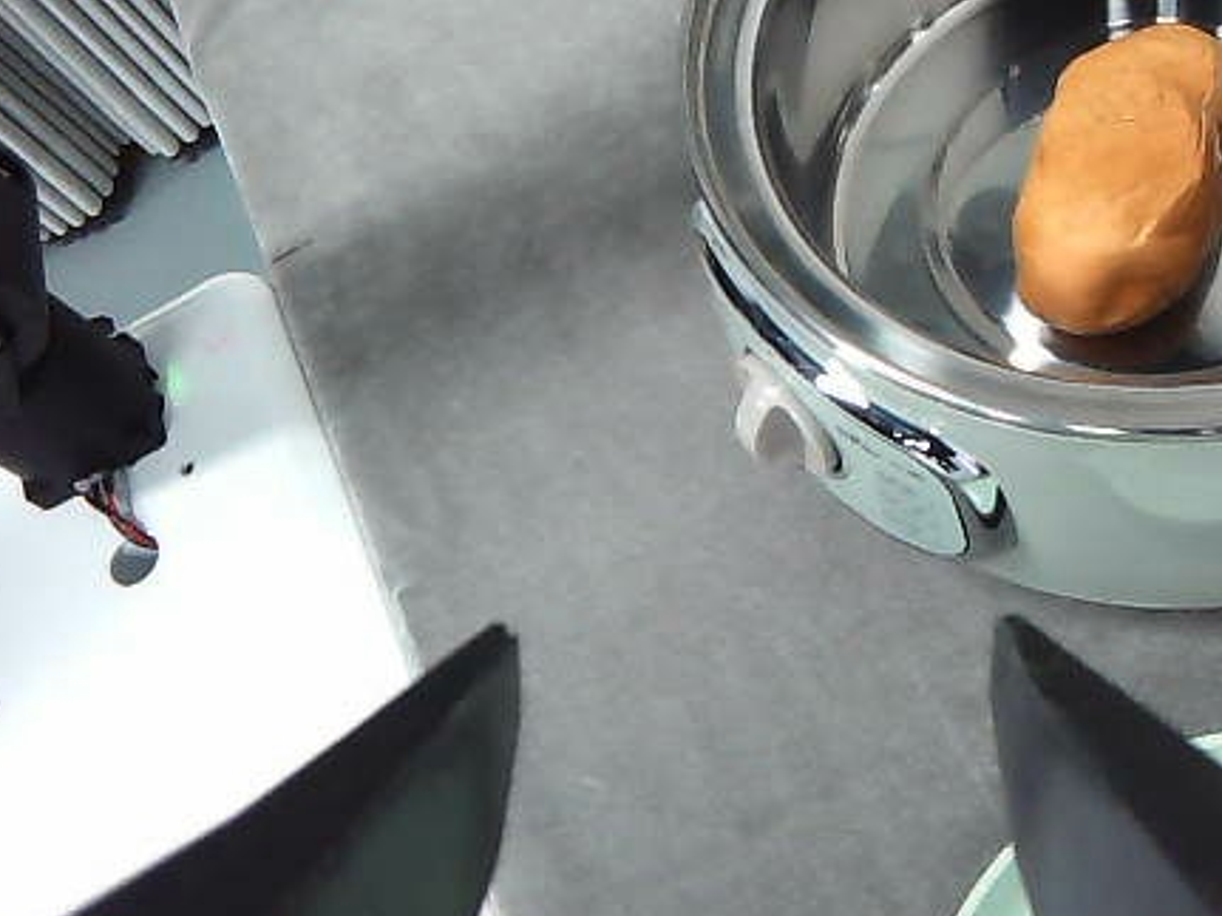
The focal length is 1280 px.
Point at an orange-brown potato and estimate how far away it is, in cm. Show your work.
Location: (1127, 202)
Edge pixels: (1084, 334), (1182, 26)
Size in the image = √((1182 - 1084)² + (334 - 26)²) = 323 px
True size ≈ 8.8 cm
Depth = focal length × true size / size in the image = 1280 × 8.8 / 323 = 34.9 cm
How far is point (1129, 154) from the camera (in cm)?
33.3
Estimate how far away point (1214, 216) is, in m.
0.341
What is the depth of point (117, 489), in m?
0.494
